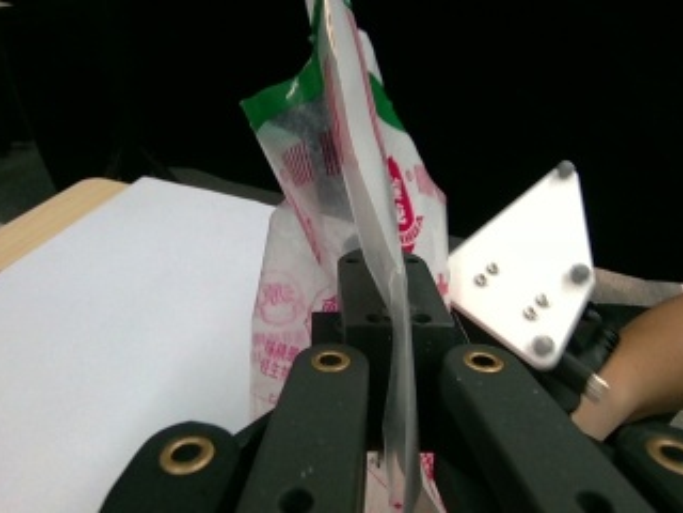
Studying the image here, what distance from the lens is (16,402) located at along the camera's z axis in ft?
1.192

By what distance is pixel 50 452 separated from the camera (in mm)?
333

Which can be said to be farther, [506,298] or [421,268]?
[506,298]

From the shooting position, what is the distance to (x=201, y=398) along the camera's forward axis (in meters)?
0.382

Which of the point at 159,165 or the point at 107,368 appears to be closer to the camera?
the point at 107,368

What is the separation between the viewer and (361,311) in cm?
8.7

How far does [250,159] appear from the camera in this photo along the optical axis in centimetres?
161.1

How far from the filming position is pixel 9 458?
1.071ft

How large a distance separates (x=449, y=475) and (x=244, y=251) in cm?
50.0

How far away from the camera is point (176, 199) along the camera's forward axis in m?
0.634

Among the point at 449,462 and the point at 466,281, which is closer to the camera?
the point at 449,462

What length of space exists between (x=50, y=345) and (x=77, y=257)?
13.3 centimetres

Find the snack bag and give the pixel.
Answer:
(355, 182)

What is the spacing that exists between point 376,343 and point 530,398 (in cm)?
2.8

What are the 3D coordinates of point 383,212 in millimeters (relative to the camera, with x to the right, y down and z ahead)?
(8, -8, 86)

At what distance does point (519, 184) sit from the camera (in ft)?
4.438

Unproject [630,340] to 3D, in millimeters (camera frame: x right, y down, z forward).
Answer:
(214, 62, 343)

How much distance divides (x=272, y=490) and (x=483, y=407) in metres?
0.030
